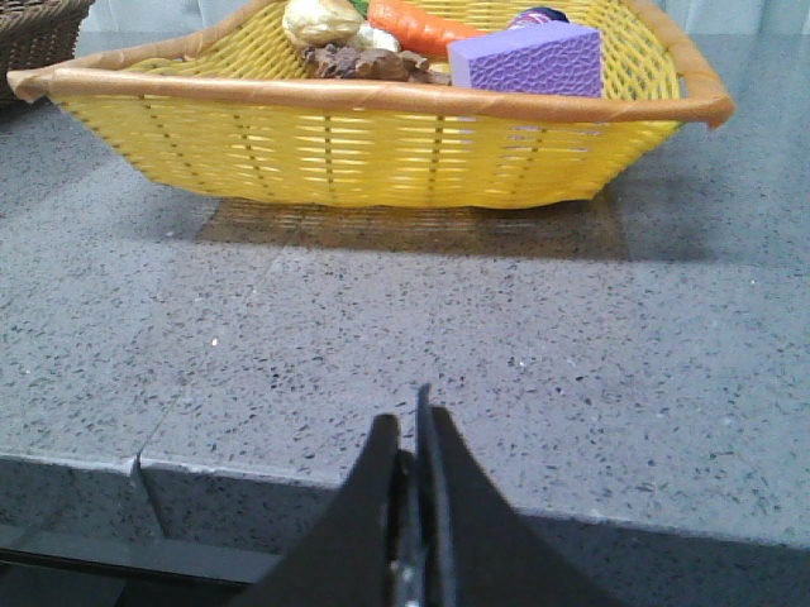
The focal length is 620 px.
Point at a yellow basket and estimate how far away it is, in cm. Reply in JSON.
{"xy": [380, 152], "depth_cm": 26.2}
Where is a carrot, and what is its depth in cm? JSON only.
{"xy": [424, 22], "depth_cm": 52.9}
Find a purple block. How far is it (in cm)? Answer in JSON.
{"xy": [525, 60], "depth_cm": 28.0}
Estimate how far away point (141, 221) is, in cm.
32.8
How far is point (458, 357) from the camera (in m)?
0.229
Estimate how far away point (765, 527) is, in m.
0.167
